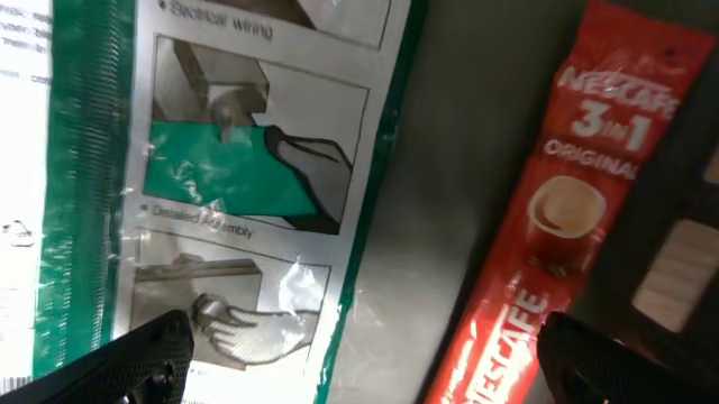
How long would a straight line from the spot at (192, 271) to the green-and-white printed packet at (225, 168) be? -> 3.2 centimetres
Along the viewing direction, how far away is the spot at (280, 61)? -> 9.3 centimetres
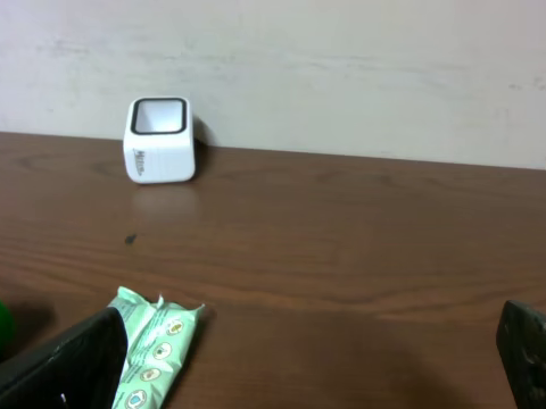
How long would a straight line from the mint packet at (156, 341) to the spot at (30, 358) be? -> 20.8 centimetres
Along the viewing direction, how far away is the spot at (445, 255)? -> 38.2 centimetres
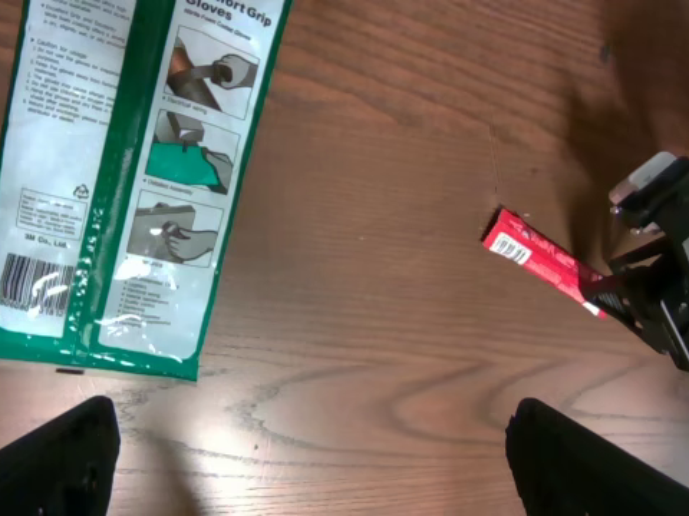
How long would a straight line from the green package at (127, 158) to the spot at (498, 380) be? -> 34.4 centimetres
Along the viewing direction, how far away is the green package at (127, 158)? -> 25.6 centimetres
